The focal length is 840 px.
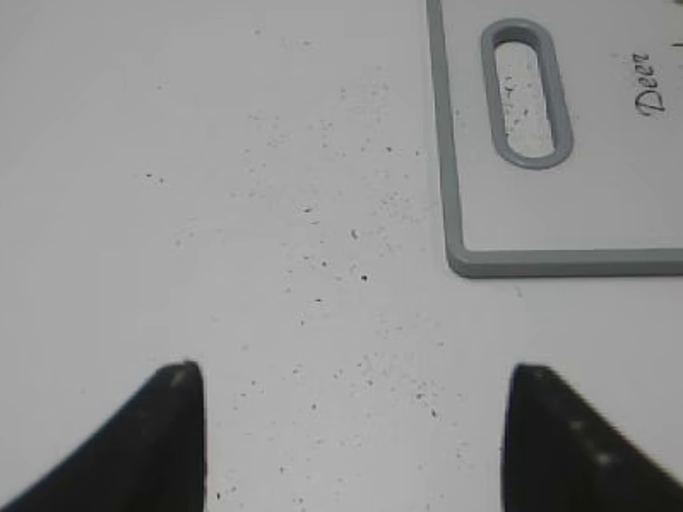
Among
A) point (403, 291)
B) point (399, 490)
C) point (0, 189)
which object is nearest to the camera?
point (399, 490)

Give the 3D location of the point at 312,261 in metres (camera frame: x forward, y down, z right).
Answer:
(0.402, 0.002, -0.014)

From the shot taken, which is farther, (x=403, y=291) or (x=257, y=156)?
(x=257, y=156)

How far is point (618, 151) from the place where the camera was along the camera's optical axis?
42.5 centimetres

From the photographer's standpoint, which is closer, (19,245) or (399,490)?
(399,490)

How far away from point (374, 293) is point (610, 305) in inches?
4.17

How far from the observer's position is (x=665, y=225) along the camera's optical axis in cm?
39.8

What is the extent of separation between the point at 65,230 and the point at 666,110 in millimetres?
315

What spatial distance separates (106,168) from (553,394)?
374 millimetres

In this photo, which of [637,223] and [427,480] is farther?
[637,223]

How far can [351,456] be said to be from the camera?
348mm

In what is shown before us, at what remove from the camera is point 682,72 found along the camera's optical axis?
453mm

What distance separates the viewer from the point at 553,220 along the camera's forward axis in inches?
15.88

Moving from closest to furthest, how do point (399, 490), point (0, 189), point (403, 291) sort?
point (399, 490), point (403, 291), point (0, 189)

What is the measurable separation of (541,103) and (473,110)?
37 mm

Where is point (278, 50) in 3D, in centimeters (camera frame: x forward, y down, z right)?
(48.7, -12.1, -3.7)

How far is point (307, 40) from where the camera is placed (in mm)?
490

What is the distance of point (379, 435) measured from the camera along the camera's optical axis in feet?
1.154

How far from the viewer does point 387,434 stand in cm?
35.2

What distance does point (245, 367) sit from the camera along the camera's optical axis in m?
0.373

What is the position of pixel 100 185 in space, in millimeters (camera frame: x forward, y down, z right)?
(437, -37, -126)

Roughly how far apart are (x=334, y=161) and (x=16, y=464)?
0.205 metres

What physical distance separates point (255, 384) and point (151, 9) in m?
0.268
